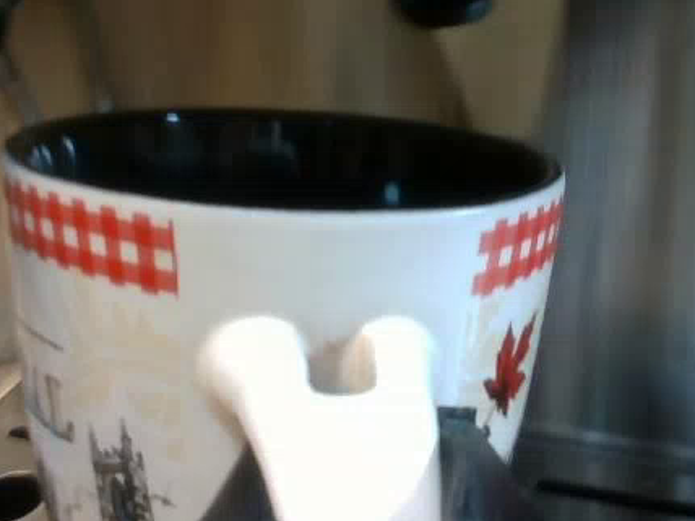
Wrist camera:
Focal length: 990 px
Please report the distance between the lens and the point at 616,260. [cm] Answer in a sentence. The point at 616,260 appears at a camera distance of 23.9 centimeters.
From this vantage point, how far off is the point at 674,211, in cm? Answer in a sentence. The distance from the camera to the point at 674,211 is 23.0 centimeters.
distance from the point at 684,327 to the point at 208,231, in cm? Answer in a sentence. Between the point at 684,327 and the point at 208,231, the distance is 15.6 centimeters.
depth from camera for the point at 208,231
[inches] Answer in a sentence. The estimated depth of the point at 208,231 from the camera is 4.8 inches.
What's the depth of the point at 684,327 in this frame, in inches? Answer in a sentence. The distance between the lens and the point at 684,327 is 9.5 inches.
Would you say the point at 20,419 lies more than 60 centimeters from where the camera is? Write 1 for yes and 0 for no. 0
